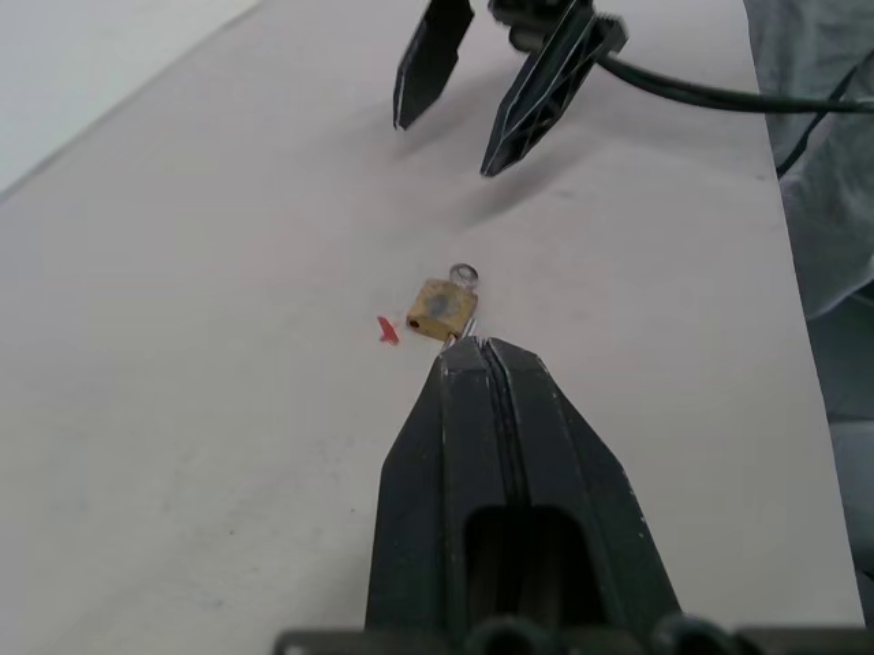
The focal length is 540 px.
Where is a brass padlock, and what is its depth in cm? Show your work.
Location: (444, 306)
Edges: (422, 287), (472, 315)
Size in the image = √((472 - 422)² + (315 - 287)²) = 57 px
Actual size ≈ 2.3 cm
Distance = focal length × actual size / size in the image = 540 × 2.3 / 57 = 21.8 cm
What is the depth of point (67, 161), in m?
0.277
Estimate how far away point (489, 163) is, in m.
0.226
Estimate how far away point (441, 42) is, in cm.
25.1
